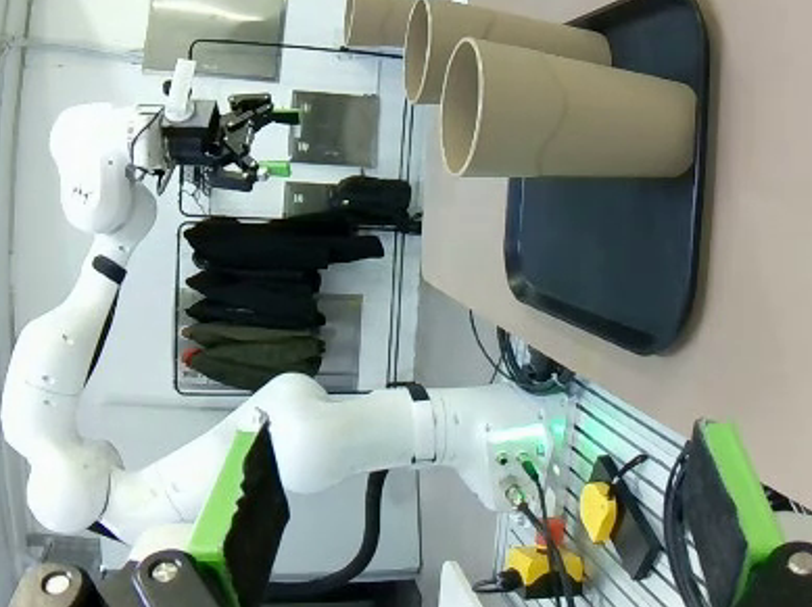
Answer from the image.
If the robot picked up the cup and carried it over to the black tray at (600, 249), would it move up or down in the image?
Down
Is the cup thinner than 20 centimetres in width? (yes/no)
Yes
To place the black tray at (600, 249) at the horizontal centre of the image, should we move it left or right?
Left
